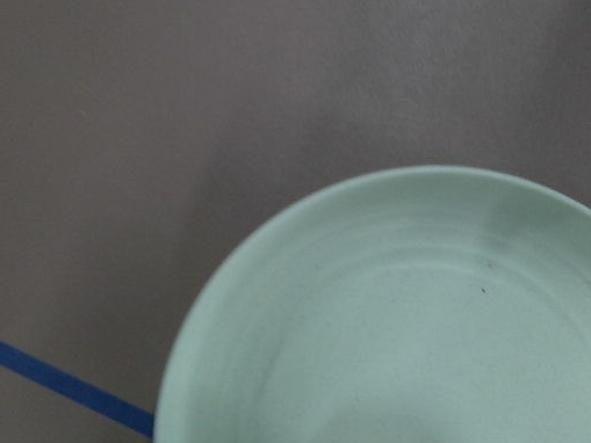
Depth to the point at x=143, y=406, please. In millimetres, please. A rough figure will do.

About 228 mm.

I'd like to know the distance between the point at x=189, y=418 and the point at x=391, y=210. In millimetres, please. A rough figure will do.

It comes to 116 mm.

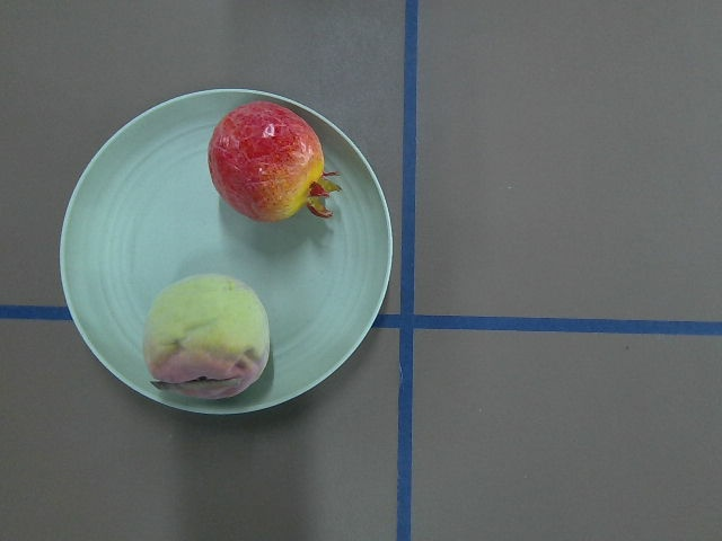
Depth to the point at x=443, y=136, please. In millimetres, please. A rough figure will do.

About 412 mm.

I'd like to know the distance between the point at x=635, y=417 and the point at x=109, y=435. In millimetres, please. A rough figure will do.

It comes to 384 mm.

